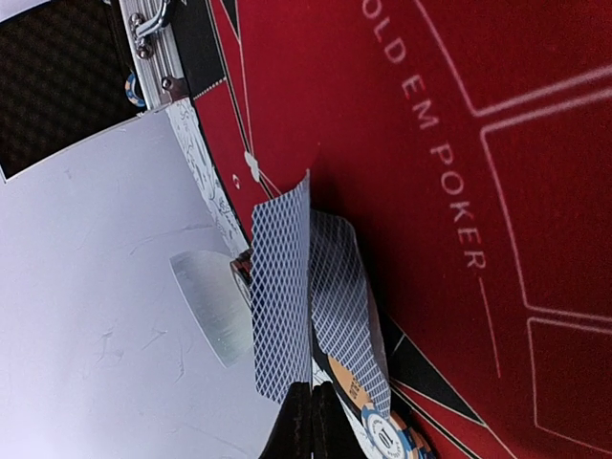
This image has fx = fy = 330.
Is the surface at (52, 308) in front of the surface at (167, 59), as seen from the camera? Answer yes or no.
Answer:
no
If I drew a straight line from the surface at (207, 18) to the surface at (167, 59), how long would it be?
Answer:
3.5 inches
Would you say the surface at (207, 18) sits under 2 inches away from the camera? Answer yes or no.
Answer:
no
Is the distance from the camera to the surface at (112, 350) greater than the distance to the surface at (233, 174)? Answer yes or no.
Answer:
yes
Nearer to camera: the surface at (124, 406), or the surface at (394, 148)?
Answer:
the surface at (394, 148)
